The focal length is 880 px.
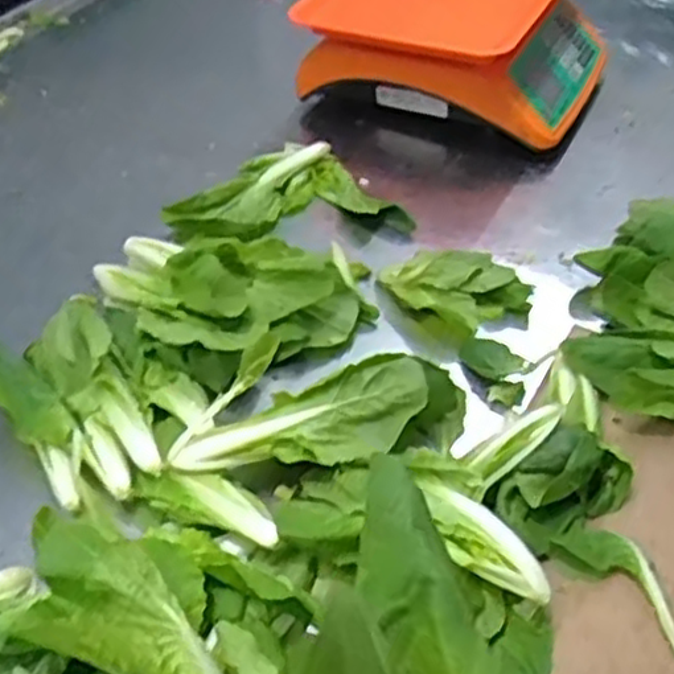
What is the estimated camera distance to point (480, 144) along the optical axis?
85.9 centimetres

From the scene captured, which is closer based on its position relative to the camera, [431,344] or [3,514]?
[3,514]

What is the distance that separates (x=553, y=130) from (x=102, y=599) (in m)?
0.58

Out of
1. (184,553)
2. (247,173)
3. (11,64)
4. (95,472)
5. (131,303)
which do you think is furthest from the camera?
(11,64)

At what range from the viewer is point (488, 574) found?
50.3 centimetres

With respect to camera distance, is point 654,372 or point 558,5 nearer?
point 654,372

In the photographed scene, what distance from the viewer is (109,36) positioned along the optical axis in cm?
108.5

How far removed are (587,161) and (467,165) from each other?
4.60 inches

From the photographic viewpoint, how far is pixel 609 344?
0.63m

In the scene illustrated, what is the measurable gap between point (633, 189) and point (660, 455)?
332 millimetres

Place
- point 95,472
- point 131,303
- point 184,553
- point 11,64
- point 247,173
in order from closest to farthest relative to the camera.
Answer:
point 184,553 → point 95,472 → point 131,303 → point 247,173 → point 11,64

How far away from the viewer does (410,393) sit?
0.57 m

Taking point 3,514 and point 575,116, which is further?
point 575,116

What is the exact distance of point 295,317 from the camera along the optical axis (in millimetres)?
691

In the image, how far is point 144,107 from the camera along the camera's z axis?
0.96 m

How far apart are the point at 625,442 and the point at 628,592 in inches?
4.58

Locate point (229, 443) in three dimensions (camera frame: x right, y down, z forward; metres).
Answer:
(-0.068, 0.068, 0.572)

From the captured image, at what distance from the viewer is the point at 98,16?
1106 mm

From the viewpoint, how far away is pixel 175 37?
3.574ft

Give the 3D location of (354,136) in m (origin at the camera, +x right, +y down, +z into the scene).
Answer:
(0.019, -0.212, 0.927)

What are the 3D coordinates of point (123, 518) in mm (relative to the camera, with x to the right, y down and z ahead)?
(-136, 116, 579)

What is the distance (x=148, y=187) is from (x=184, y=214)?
9.1 cm

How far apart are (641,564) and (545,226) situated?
357 millimetres
